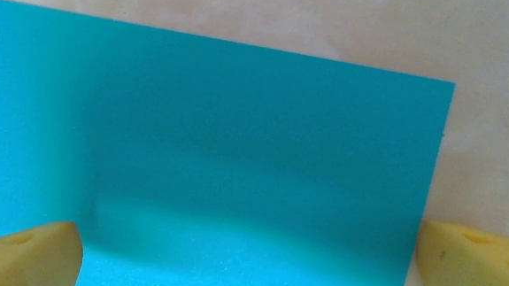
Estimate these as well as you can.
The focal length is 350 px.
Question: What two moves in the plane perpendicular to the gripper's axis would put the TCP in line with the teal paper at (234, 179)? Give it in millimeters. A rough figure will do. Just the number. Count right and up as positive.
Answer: (-4, +12)

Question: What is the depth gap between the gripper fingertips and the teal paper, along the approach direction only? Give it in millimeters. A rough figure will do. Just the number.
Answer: 11

